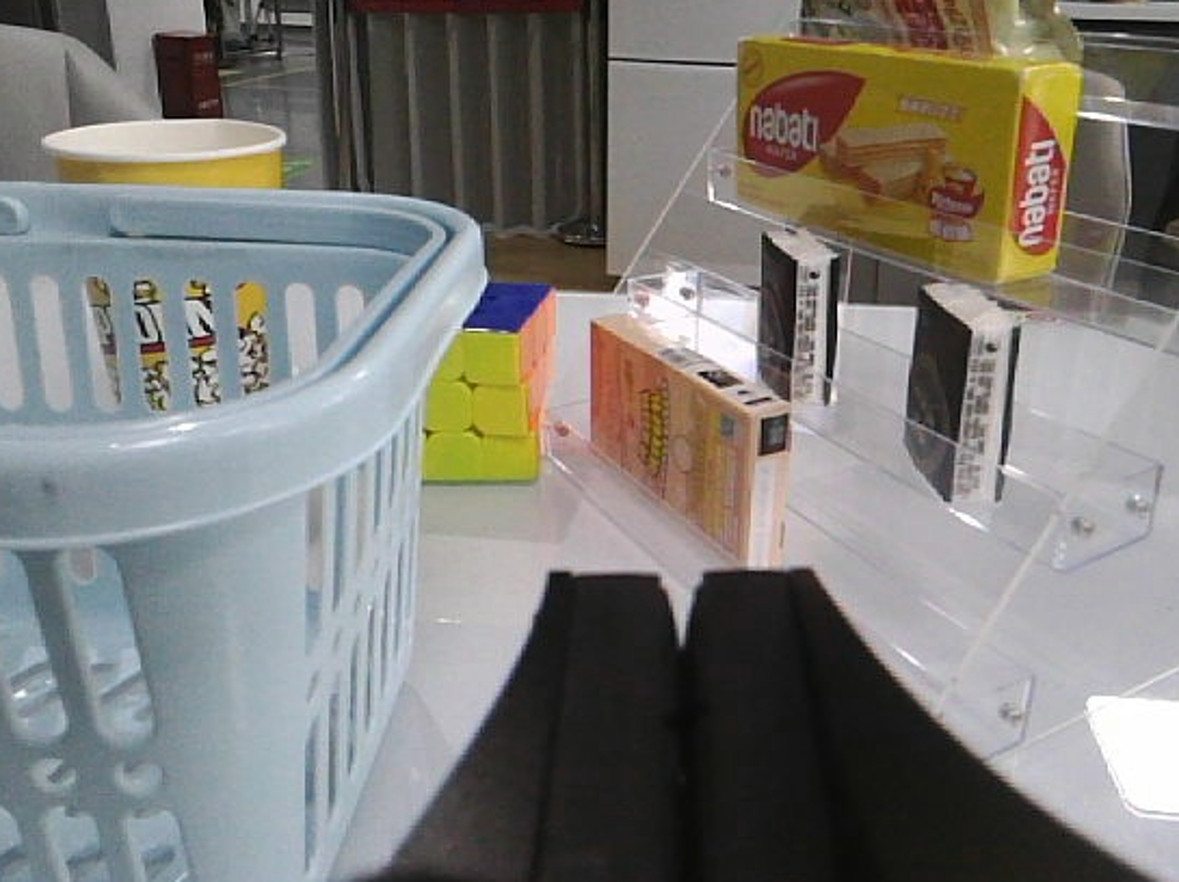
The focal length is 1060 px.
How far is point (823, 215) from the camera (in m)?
0.542
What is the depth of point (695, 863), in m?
0.075
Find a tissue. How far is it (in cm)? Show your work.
Location: (961, 394)
Endpoints: (949, 500), (971, 289)
Apparent size = sqrt((971 - 949)^2 + (500 - 289)^2) = 212 px
True size ≈ 8.3 cm
Depth = focal length * true size / apparent size = 1060 * 8.3 / 212 = 41.5 cm
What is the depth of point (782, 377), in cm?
51.0
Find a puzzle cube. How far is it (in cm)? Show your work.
Location: (487, 385)
Endpoints: (478, 482), (504, 283)
Apparent size = sqrt((504 - 478)^2 + (482 - 283)^2) = 201 px
True size ≈ 11.6 cm
Depth = focal length * true size / apparent size = 1060 * 11.6 / 201 = 61.2 cm
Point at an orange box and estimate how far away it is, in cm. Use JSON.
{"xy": [680, 433], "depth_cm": 52.2}
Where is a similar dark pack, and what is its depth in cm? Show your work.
Location: (795, 318)
Endpoints: (795, 400), (801, 233)
Apparent size = sqrt((801 - 795)^2 + (400 - 233)^2) = 167 px
True size ≈ 7.9 cm
Depth = focal length * true size / apparent size = 1060 * 7.9 / 167 = 50.1 cm
